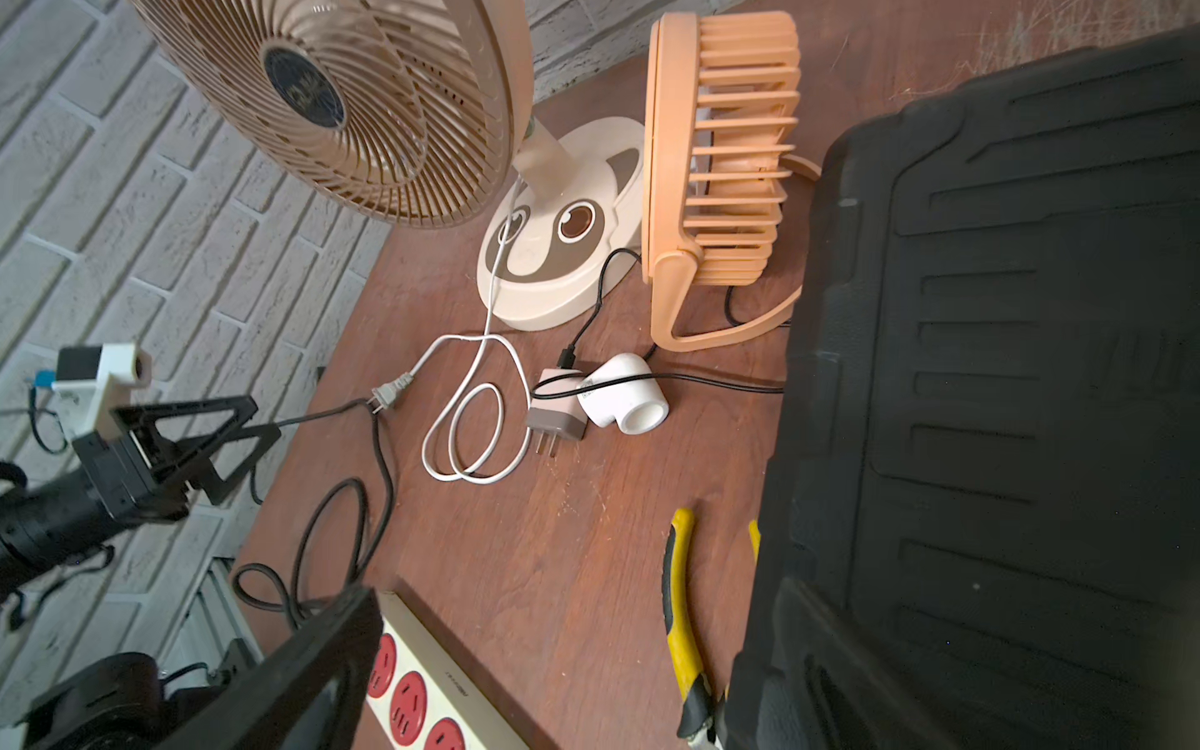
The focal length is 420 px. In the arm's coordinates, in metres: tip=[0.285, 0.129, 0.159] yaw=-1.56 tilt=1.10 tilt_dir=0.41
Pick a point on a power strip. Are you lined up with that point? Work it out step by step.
Power strip: at (431, 709)
Where the gripper would land if lowered straight down: (771, 614)
Offset right in the picture ~ -0.211 m
Offset up in the picture ~ -0.052 m
Picture right, in the arm's axes = (cos(yaw), sin(yaw)) = (cos(-1.56), sin(-1.56)) = (0.011, -1.000)
Picture up, in the arm's axes = (-sin(yaw), cos(yaw)) = (1.000, 0.011)
Move = offset right * picture right + offset up * picture up = -0.211 * (0.011, -1.000) + (-0.052) * (1.000, 0.011) = (-0.054, 0.210) m
Target = tip + move = (0.285, 0.129) + (-0.054, 0.210) = (0.231, 0.339) m
Distance to move = sqrt((-0.054)**2 + 0.210**2) = 0.217 m
Lined up (within 0.02 m)? 0.217 >= 0.02, so no
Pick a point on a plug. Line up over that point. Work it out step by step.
Plug: at (556, 417)
Where the gripper would land if lowered straight down: (771, 614)
Offset right in the picture ~ -0.119 m
Offset up in the picture ~ 0.114 m
Picture right, in the arm's axes = (cos(yaw), sin(yaw)) = (cos(-1.56), sin(-1.56)) = (0.011, -1.000)
Picture up, in the arm's axes = (-sin(yaw), cos(yaw)) = (1.000, 0.011)
Move = offset right * picture right + offset up * picture up = -0.119 * (0.011, -1.000) + 0.114 * (1.000, 0.011) = (0.113, 0.120) m
Target = tip + move = (0.285, 0.129) + (0.113, 0.120) = (0.398, 0.249) m
Distance to move = sqrt(0.113**2 + 0.120**2) = 0.165 m
Lined up before the move (within 0.02 m)? 0.165 >= 0.02, so no
